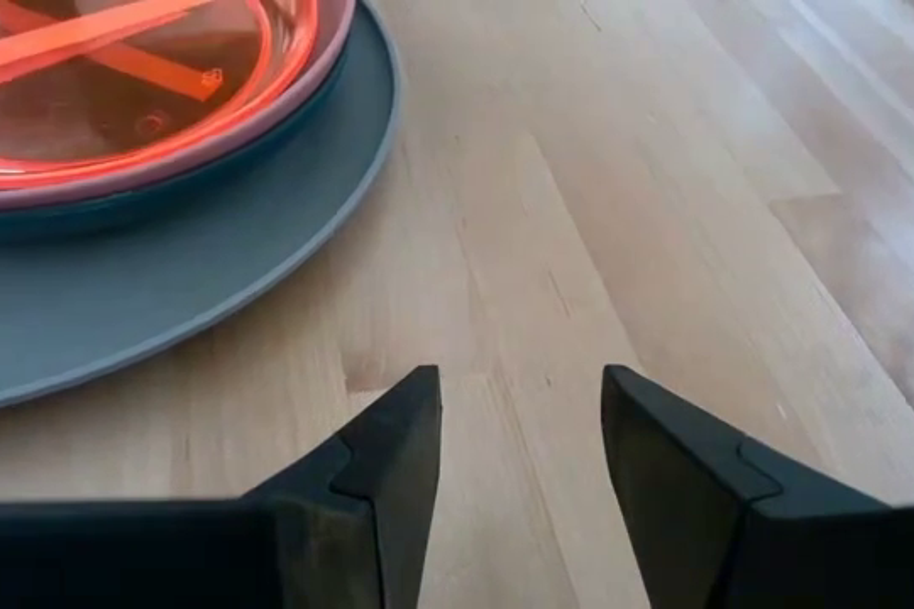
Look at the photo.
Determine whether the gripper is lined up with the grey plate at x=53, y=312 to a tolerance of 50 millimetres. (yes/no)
No
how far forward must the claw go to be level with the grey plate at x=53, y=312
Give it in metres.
Approximately 0.039 metres
